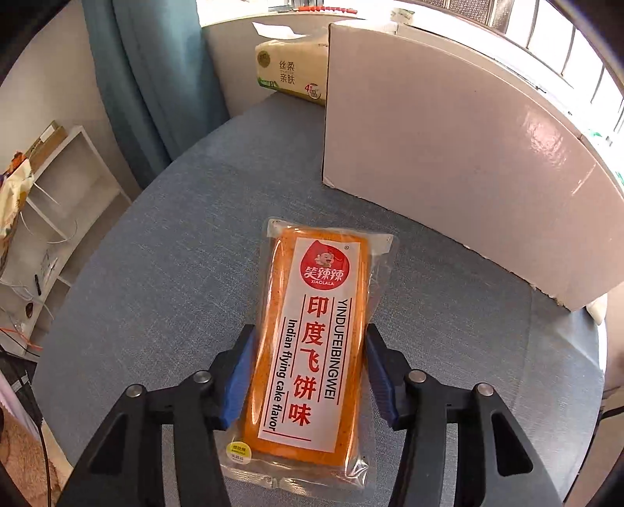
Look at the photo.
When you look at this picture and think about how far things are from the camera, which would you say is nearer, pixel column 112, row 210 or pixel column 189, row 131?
pixel column 189, row 131
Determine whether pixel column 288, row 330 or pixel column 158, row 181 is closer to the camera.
pixel column 288, row 330
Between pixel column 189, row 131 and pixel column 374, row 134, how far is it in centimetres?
around 50.5 centimeters
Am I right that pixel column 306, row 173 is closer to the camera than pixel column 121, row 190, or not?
yes
